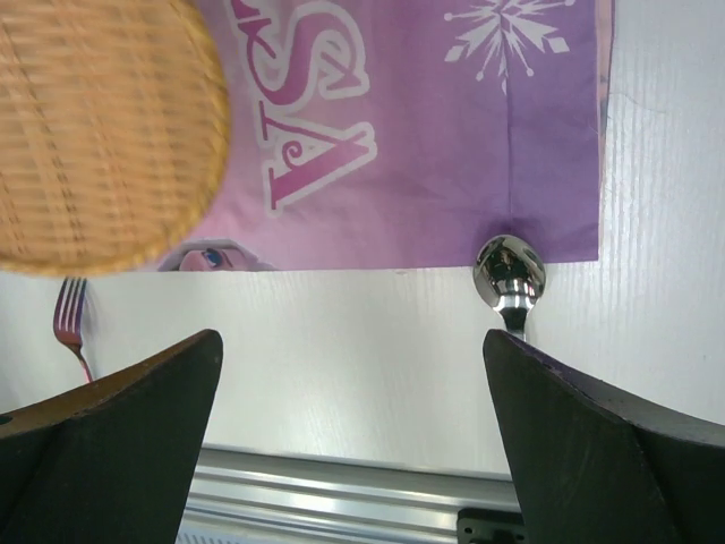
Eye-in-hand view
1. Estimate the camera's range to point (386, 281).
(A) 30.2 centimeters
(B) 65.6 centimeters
A
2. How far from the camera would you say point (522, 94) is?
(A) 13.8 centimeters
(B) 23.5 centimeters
B
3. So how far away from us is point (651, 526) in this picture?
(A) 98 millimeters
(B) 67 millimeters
B
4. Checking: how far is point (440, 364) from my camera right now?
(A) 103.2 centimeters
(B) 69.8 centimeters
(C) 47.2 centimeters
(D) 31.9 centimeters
D
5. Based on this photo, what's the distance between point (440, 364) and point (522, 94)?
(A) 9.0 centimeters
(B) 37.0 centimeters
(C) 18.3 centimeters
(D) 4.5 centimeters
C
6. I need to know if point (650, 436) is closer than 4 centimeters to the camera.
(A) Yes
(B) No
B
